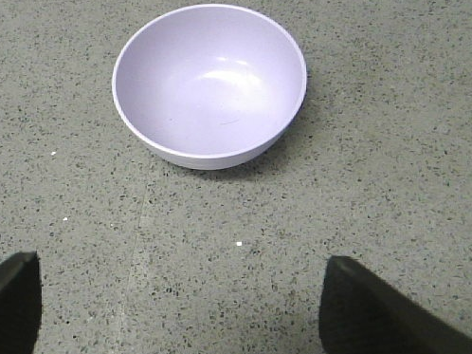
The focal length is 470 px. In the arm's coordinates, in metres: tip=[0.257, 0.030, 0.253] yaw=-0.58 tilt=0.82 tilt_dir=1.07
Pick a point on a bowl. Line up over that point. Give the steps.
Bowl: at (209, 79)
Where the gripper would land: (202, 352)
Error right in the picture: about 0.008 m
Error up in the picture: about 0.204 m
Picture right, in the arm's axes = (cos(yaw), sin(yaw)) = (cos(-0.58), sin(-0.58)) = (0.836, -0.548)
Picture up, in the arm's axes = (-sin(yaw), cos(yaw)) = (0.548, 0.836)
Move = error right * picture right + error up * picture up = 0.008 * (0.836, -0.548) + 0.204 * (0.548, 0.836) = (0.118, 0.166) m
Goal = tip + move = (0.257, 0.030) + (0.118, 0.166) = (0.375, 0.196) m
Distance to move = sqrt(0.118^2 + 0.166^2) = 0.204 m
Already lined up (within 0.02 m)? 0.204 >= 0.02, so no
